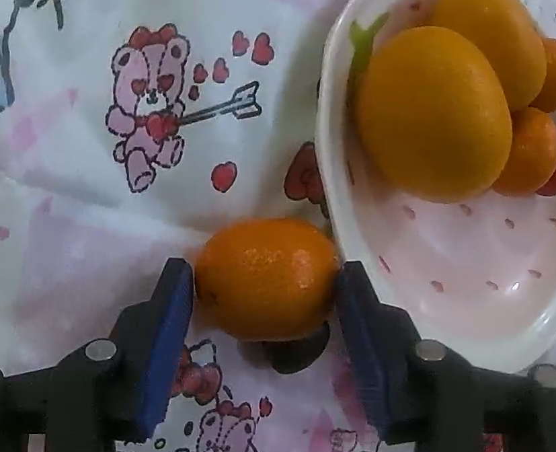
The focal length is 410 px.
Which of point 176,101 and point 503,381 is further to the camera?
point 176,101

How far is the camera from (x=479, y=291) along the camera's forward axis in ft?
0.61

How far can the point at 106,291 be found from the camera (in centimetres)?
11.7

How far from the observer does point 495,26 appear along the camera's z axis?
0.14 m

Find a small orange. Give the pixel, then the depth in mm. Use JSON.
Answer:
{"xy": [267, 278], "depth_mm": 114}

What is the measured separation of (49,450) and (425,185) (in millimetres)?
130

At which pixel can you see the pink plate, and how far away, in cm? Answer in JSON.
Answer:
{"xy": [460, 294], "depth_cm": 18.0}

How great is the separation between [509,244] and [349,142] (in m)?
0.12

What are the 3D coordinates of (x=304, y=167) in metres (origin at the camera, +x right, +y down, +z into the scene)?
(0.009, -0.020, 0.143)

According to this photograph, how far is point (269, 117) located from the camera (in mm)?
136

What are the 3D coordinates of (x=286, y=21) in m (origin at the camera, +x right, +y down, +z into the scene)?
(0.003, -0.072, 0.134)

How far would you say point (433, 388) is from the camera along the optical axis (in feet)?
0.23

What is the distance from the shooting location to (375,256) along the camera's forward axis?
0.484ft

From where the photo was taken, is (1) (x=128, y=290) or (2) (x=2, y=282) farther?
(1) (x=128, y=290)

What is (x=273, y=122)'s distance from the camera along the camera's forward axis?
137mm

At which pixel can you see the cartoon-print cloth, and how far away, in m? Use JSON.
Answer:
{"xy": [23, 173], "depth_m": 0.100}

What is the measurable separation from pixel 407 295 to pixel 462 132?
70mm

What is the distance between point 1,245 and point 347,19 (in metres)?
0.14

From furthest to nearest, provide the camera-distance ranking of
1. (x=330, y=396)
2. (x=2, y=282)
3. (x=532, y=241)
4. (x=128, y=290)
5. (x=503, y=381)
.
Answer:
1. (x=532, y=241)
2. (x=330, y=396)
3. (x=128, y=290)
4. (x=2, y=282)
5. (x=503, y=381)

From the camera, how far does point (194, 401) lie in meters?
0.13

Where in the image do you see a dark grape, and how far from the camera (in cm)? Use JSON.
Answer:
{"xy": [292, 355], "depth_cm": 14.1}
